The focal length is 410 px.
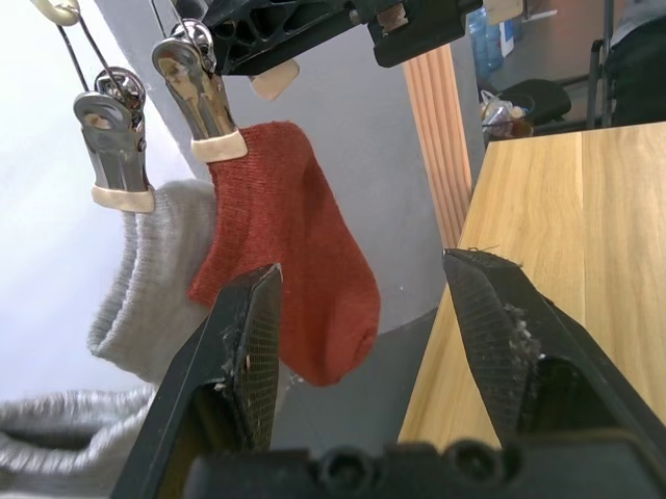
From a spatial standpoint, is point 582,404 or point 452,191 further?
point 452,191

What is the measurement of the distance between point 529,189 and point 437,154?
95 millimetres

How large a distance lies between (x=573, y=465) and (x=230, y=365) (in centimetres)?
4.9

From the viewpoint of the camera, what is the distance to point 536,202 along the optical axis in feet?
1.220

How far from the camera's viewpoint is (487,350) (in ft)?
0.259

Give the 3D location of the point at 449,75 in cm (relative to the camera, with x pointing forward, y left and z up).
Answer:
(37.7, -10.4, 16.0)

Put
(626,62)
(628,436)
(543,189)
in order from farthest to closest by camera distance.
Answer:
(626,62)
(543,189)
(628,436)

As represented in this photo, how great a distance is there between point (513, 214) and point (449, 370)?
0.170m

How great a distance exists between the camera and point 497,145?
0.473 meters

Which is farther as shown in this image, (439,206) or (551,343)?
(439,206)

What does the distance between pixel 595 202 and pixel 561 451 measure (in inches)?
14.12

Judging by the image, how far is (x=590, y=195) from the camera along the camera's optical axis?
1.168 ft

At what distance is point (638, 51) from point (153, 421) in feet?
4.065

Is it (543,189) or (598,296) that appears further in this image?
(543,189)

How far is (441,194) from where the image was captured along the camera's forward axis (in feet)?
1.443

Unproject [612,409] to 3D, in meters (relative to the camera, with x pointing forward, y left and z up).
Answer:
(0.060, -0.041, -0.024)

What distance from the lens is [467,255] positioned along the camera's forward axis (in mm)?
98

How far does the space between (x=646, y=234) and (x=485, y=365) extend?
0.998 ft

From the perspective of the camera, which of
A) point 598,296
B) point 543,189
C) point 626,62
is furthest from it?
point 626,62

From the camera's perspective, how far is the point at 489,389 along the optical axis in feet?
0.260

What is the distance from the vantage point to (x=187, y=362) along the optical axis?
6.8 centimetres

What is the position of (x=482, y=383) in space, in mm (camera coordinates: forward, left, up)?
(83, -30, -27)

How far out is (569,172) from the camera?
39.2 centimetres
